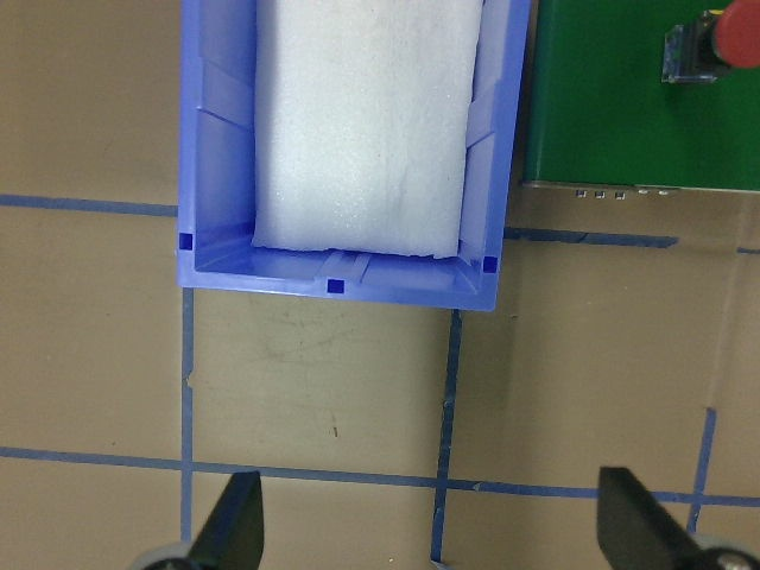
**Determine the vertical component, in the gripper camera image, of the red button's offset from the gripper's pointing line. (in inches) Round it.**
7 inches up.

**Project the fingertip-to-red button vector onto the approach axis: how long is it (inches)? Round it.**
7 inches.

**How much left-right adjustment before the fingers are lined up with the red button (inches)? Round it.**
7 inches to the right.

